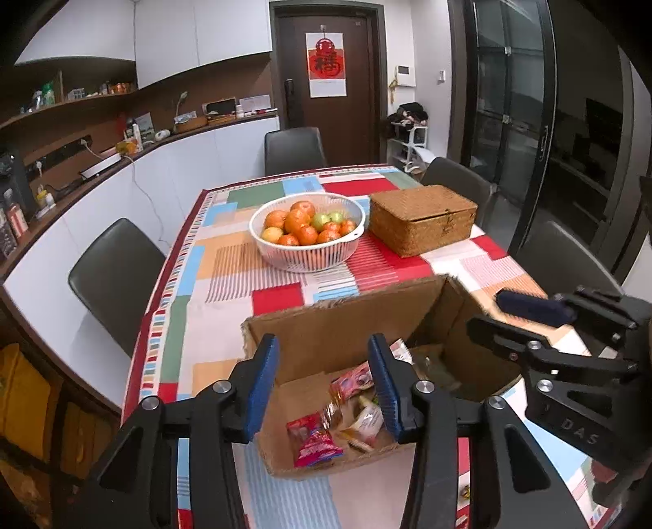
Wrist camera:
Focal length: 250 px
the bowl at pixel (305, 261) depth (cm)	48
deeper of the basket at pixel (424, 219) and the box at pixel (338, 326)	basket
the box at pixel (338, 326) → pixel (466, 197) length (cm)	71
more remote of pixel (300, 370) and pixel (241, 149)	pixel (241, 149)
depth to pixel (369, 260) (cm)	53
